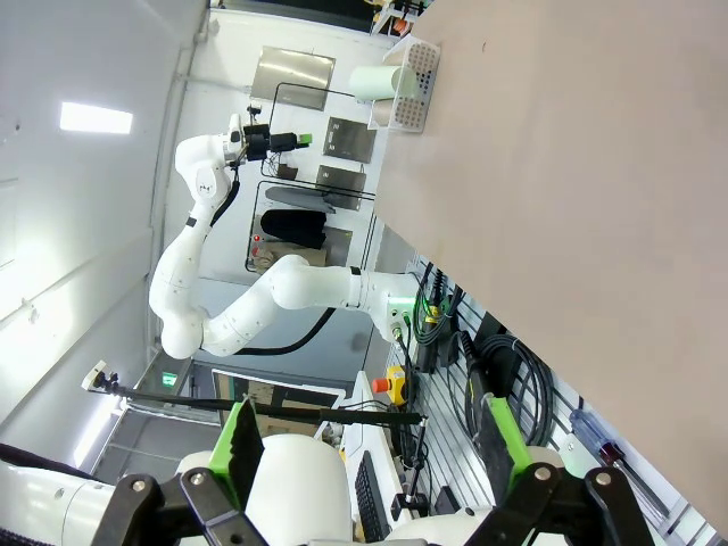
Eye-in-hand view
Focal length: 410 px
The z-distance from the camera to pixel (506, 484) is 0.10 meters.
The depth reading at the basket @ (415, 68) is 0.76 meters.
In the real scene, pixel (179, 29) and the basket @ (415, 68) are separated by 3.48 meters, point to point.
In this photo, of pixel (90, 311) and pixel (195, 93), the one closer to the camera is pixel (90, 311).
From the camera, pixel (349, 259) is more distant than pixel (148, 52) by 1.79 meters.
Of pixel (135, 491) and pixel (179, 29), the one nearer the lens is pixel (135, 491).
